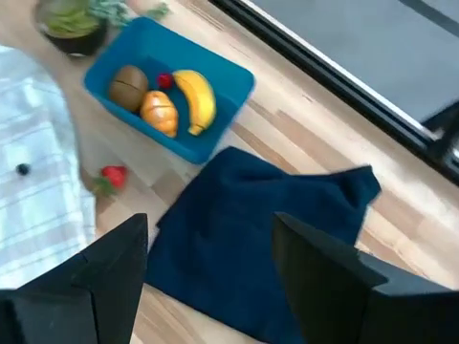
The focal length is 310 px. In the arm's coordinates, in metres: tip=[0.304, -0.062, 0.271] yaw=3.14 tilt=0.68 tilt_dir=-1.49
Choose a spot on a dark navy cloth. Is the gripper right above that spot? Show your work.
Dark navy cloth: pixel (210, 263)
Going straight down, the gripper lands at: (209, 259)
Offset right in the image ~ 0.002 m
Offset up in the image ~ -0.004 m
Image right, in the arm's axes = (cos(yaw), sin(yaw)) = (cos(3.14), sin(3.14)) = (-1.000, 0.002)
Image up, in the arm's axes = (-sin(yaw), cos(yaw)) = (-0.002, -1.000)
Move = offset right * image right + offset up * image up = 0.002 * (-1.000, 0.002) + (-0.004) * (-0.002, -1.000) = (-0.002, 0.004) m
New position = tip + move = (0.304, -0.062) + (-0.002, 0.004) = (0.302, -0.058) m
Length of the move = sqrt((-0.002)**2 + 0.004**2) = 0.004 m
Lined up (within 0.02 m)? 0.004 < 0.02, so yes
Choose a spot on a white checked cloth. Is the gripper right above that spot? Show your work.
White checked cloth: pixel (9, 221)
Going straight down, the gripper lands at: (209, 259)
Offset right in the image ~ -0.245 m
Offset up in the image ~ 0.045 m
Image right, in the arm's axes = (cos(yaw), sin(yaw)) = (cos(3.14), sin(3.14)) = (-1.000, 0.002)
Image up, in the arm's axes = (-sin(yaw), cos(yaw)) = (-0.002, -1.000)
Move = offset right * image right + offset up * image up = -0.245 * (-1.000, 0.002) + 0.045 * (-0.002, -1.000) = (0.245, -0.045) m
New position = tip + move = (0.304, -0.062) + (0.245, -0.045) = (0.549, -0.107) m
Length of the move = sqrt(0.245**2 + (-0.045)**2) = 0.249 m
Lined up (within 0.02 m)? 0.249 >= 0.02, so no
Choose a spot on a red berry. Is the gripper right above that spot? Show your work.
Red berry: pixel (163, 79)
Going straight down, the gripper lands at: (209, 259)
Offset right in the image ~ -0.057 m
Offset up in the image ~ 0.241 m
Image right, in the arm's axes = (cos(yaw), sin(yaw)) = (cos(3.14), sin(3.14)) = (-1.000, 0.002)
Image up, in the arm's axes = (-sin(yaw), cos(yaw)) = (-0.002, -1.000)
Move = offset right * image right + offset up * image up = -0.057 * (-1.000, 0.002) + 0.241 * (-0.002, -1.000) = (0.057, -0.241) m
New position = tip + move = (0.304, -0.062) + (0.057, -0.241) = (0.361, -0.303) m
Length of the move = sqrt(0.057**2 + (-0.241)**2) = 0.248 m
Lined up (within 0.02 m)? 0.248 >= 0.02, so no
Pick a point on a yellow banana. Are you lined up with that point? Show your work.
Yellow banana: pixel (191, 81)
Going straight down, the gripper lands at: (209, 259)
Offset right in the image ~ -0.018 m
Offset up in the image ~ 0.228 m
Image right, in the arm's axes = (cos(yaw), sin(yaw)) = (cos(3.14), sin(3.14)) = (-1.000, 0.002)
Image up, in the arm's axes = (-sin(yaw), cos(yaw)) = (-0.002, -1.000)
Move = offset right * image right + offset up * image up = -0.018 * (-1.000, 0.002) + 0.228 * (-0.002, -1.000) = (0.018, -0.228) m
New position = tip + move = (0.304, -0.062) + (0.018, -0.228) = (0.322, -0.290) m
Length of the move = sqrt(0.018**2 + (-0.228)**2) = 0.229 m
Lined up (within 0.02 m)? 0.229 >= 0.02, so no
